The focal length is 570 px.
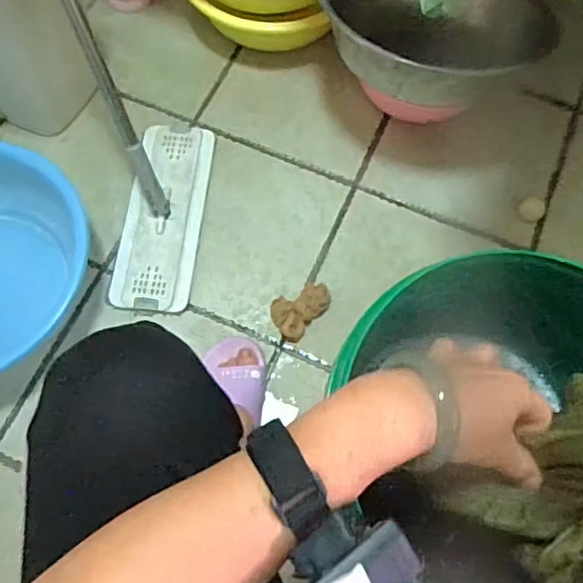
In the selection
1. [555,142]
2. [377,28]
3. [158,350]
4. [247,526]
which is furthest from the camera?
[555,142]

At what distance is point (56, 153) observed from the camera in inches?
39.80

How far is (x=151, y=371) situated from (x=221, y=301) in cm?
48.9

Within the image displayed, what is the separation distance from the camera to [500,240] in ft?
2.979

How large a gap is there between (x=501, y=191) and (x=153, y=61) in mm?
664

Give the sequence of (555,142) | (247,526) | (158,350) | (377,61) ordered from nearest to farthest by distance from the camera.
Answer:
1. (247,526)
2. (158,350)
3. (377,61)
4. (555,142)

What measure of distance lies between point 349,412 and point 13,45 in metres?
0.826

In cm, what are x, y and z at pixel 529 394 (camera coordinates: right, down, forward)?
(14.9, 6.4, 35.9)

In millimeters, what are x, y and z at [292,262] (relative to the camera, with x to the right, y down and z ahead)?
(2, -48, 904)

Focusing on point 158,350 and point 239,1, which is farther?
point 239,1

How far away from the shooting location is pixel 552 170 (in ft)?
3.168

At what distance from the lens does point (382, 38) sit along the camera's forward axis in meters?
0.889

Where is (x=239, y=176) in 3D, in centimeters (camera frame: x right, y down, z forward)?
(-8.7, -19.4, 95.4)

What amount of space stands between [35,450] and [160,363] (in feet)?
0.308

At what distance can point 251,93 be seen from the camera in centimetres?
102.4

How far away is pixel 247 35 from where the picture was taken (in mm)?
1028

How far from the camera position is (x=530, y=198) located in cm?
94.5

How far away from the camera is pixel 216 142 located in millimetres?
970

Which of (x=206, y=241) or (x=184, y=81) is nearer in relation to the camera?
(x=206, y=241)

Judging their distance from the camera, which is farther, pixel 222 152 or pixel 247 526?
pixel 222 152

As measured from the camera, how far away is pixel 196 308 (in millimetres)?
871

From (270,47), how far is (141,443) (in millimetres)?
862

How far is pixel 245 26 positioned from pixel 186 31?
0.435ft
